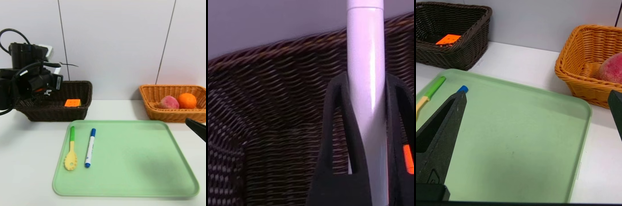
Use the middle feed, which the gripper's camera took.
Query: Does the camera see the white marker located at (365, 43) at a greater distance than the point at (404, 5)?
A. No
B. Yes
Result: A
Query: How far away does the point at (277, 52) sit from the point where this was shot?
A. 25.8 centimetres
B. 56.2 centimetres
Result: A
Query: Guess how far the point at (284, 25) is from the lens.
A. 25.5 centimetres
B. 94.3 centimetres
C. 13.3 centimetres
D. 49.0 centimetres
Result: A
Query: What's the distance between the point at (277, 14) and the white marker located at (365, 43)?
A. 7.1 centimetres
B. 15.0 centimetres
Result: B
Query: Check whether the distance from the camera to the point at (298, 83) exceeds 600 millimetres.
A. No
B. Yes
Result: A
